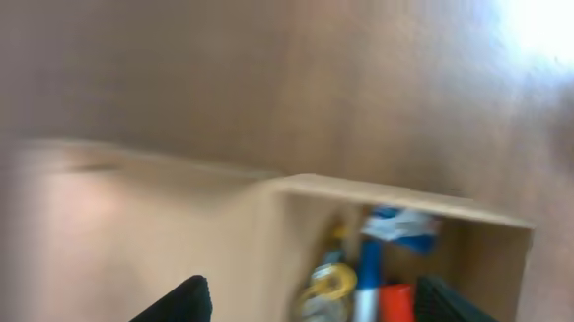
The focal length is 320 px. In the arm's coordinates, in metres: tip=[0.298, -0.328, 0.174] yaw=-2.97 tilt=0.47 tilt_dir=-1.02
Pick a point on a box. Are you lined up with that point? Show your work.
Box: at (145, 220)
Where the gripper would land: (353, 213)
Gap right in the image ≈ -0.131 m
Gap up in the image ≈ 0.001 m
Image right, in the arm's axes = (cos(yaw), sin(yaw)) = (cos(-2.97), sin(-2.97)) = (-0.985, -0.171)
Image up, in the arm's axes = (-sin(yaw), cos(yaw)) = (0.171, -0.985)
Move = gap right * image right + gap up * image up = -0.131 * (-0.985, -0.171) + 0.001 * (0.171, -0.985) = (0.129, 0.021) m
New position = tip + move = (0.298, -0.328) + (0.129, 0.021) = (0.427, -0.307) m
Distance to move = sqrt(0.129^2 + 0.021^2) = 0.131 m
Lined up (within 0.02 m)? 0.131 >= 0.02, so no
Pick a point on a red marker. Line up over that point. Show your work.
Red marker: at (395, 293)
Where the gripper would land: (353, 213)
Gap right in the image ≈ 0.035 m
Gap up in the image ≈ -0.056 m
Image right, in the arm's axes = (cos(yaw), sin(yaw)) = (cos(-2.97), sin(-2.97)) = (-0.985, -0.171)
Image up, in the arm's axes = (-sin(yaw), cos(yaw)) = (0.171, -0.985)
Move = gap right * image right + gap up * image up = 0.035 * (-0.985, -0.171) + (-0.056) * (0.171, -0.985) = (-0.044, 0.049) m
New position = tip + move = (0.298, -0.328) + (-0.044, 0.049) = (0.254, -0.279) m
Distance to move = sqrt((-0.044)^2 + 0.049^2) = 0.066 m
Lined up to begin with (within 0.02 m)? 0.066 >= 0.02, so no
